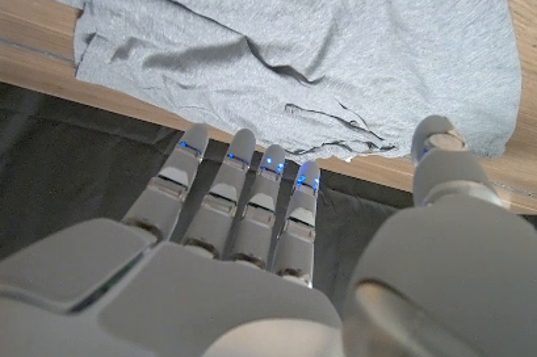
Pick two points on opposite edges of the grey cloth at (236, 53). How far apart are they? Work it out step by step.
True size ≈ 46.9 cm
Edge pixels: (75, 53), (516, 53)
Size in the image = 516 - 75 = 441 px
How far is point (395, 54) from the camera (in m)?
0.261
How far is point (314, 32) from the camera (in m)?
0.261
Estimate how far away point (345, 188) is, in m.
0.800
